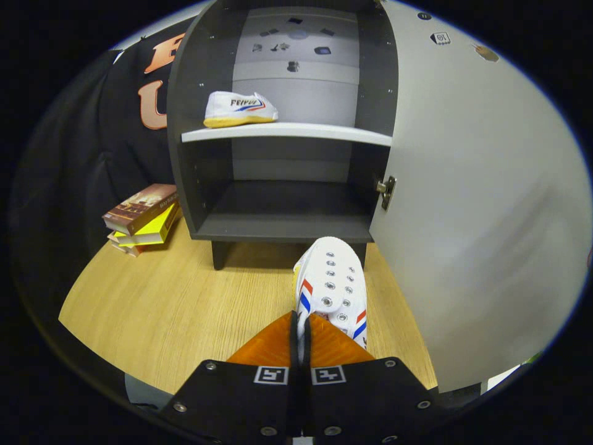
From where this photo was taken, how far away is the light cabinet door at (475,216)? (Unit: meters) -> I'd say 0.132 meters.
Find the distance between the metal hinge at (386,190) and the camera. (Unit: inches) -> Depth: 11.9 inches.
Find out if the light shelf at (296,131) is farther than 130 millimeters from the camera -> Yep.
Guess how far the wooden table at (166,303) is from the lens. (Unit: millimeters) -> About 322 millimeters from the camera.
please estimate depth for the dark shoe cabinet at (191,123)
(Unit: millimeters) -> I'd say 276 millimeters.
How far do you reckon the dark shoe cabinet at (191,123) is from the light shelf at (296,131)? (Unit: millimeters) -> About 189 millimeters apart.
